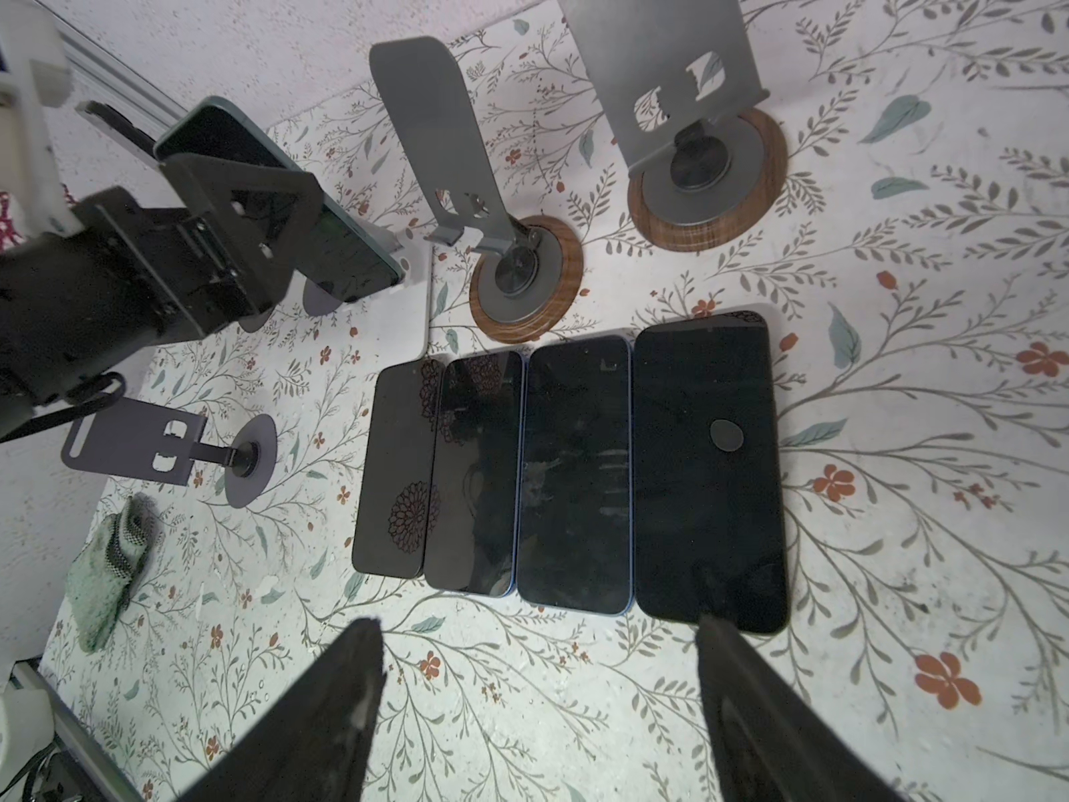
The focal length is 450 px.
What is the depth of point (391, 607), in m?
0.311
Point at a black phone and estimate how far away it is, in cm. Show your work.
Pixel: (707, 472)
Edges: (634, 480), (779, 472)
Size in the image = sqrt((779 - 634)**2 + (480 - 472)**2) = 145 px
True size ~ 7.0 cm
Distance from the camera = focal length * true size / size in the image = 450 * 7.0 / 145 = 21.7 cm
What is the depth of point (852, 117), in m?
0.247
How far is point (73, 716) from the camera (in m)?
0.476
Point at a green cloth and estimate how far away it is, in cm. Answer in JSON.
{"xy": [106, 566], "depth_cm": 46.3}
